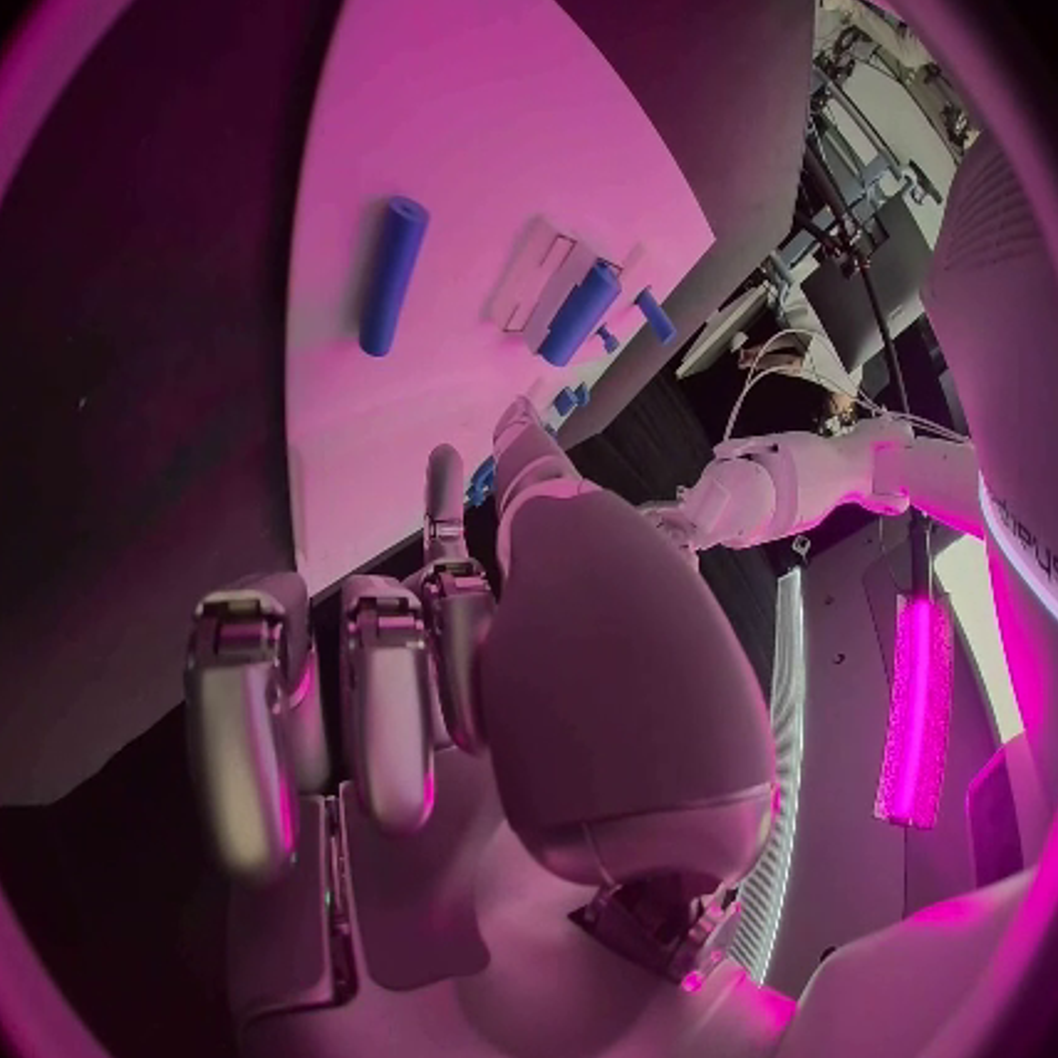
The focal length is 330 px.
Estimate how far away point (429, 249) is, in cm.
10.9
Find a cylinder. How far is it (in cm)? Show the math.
Position in the image: (390, 276)
Opposite edges: (368, 352), (410, 199)
Apparent size = √((410 − 368)² + (352 − 199)²) = 159 px
Real size ≈ 4.7 cm
Distance = focal length × real size / apparent size = 330 × 4.7 / 159 = 9.8 cm
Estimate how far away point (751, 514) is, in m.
0.319
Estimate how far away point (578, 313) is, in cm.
17.3
